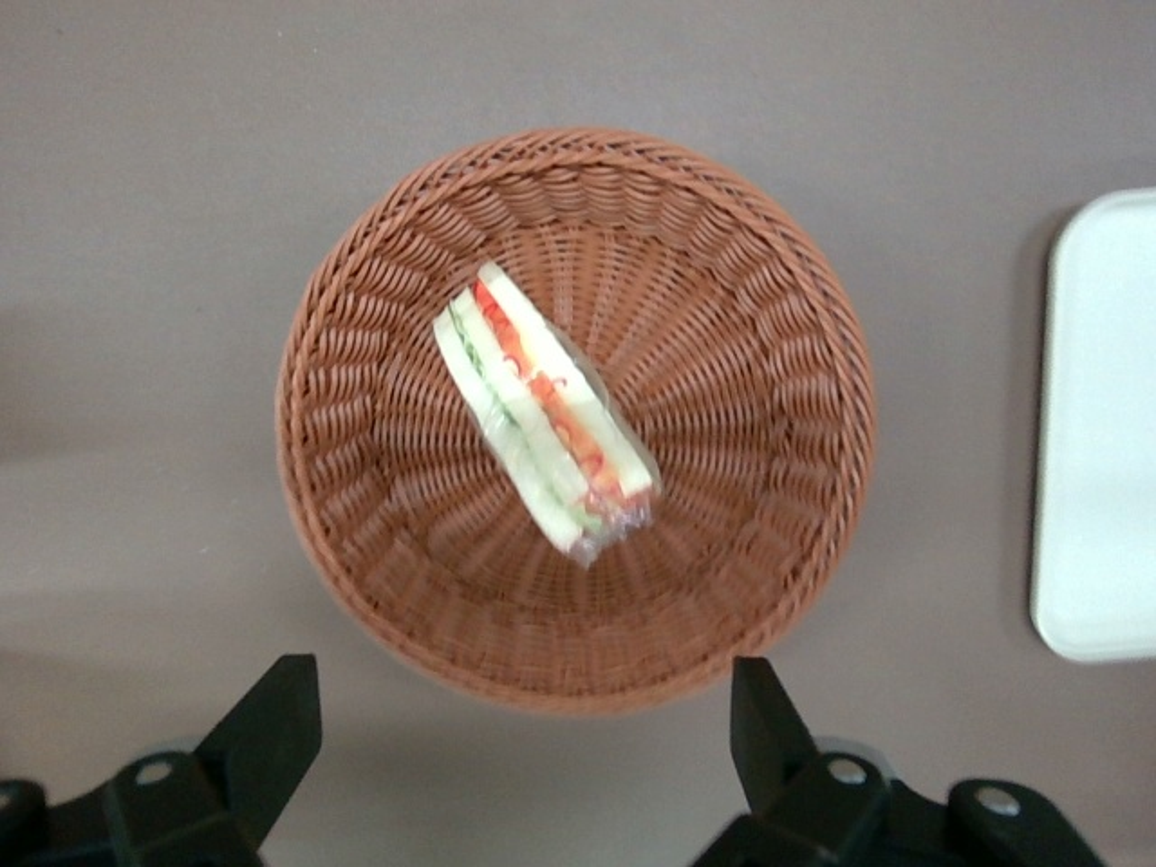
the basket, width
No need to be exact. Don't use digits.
eleven inches
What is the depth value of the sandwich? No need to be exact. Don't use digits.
twelve inches
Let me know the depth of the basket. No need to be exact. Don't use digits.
fifteen inches
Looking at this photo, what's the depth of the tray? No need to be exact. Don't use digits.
sixteen inches
